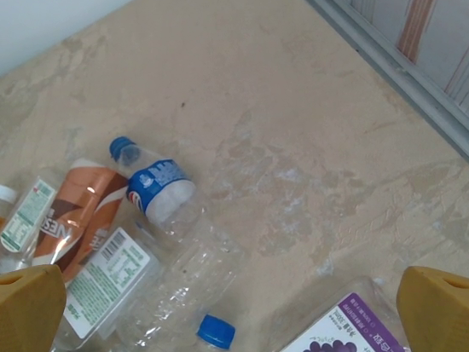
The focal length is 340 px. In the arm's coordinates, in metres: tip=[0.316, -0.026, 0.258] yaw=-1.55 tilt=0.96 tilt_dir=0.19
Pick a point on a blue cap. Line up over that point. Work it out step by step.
Blue cap: at (217, 332)
Going straight down, the gripper lands at: (295, 315)
Error right in the picture ~ -0.063 m
Error up in the picture ~ -0.014 m
Picture right, in the arm's axes = (cos(yaw), sin(yaw)) = (cos(-1.55), sin(-1.55)) = (0.021, -1.000)
Picture up, in the arm's axes = (-sin(yaw), cos(yaw)) = (1.000, 0.021)
Move = error right * picture right + error up * picture up = -0.063 * (0.021, -1.000) + (-0.014) * (1.000, 0.021) = (-0.015, 0.063) m
Target = tip + move = (0.316, -0.026) + (-0.015, 0.063) = (0.301, 0.037) m
Length of the move = sqrt((-0.015)**2 + 0.063**2) = 0.065 m
Lined up already (within 0.02 m)? 0.065 >= 0.02, so no
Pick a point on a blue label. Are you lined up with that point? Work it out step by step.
Blue label: at (147, 181)
Going straight down, the gripper lands at: (295, 315)
Error right in the picture ~ -0.136 m
Error up in the picture ~ 0.125 m
Picture right, in the arm's axes = (cos(yaw), sin(yaw)) = (cos(-1.55), sin(-1.55)) = (0.021, -1.000)
Picture up, in the arm's axes = (-sin(yaw), cos(yaw)) = (1.000, 0.021)
Move = error right * picture right + error up * picture up = -0.136 * (0.021, -1.000) + 0.125 * (1.000, 0.021) = (0.122, 0.139) m
Target = tip + move = (0.316, -0.026) + (0.122, 0.139) = (0.438, 0.113) m
Length of the move = sqrt(0.122**2 + 0.139**2) = 0.185 m
Lined up (within 0.02 m)? 0.185 >= 0.02, so no
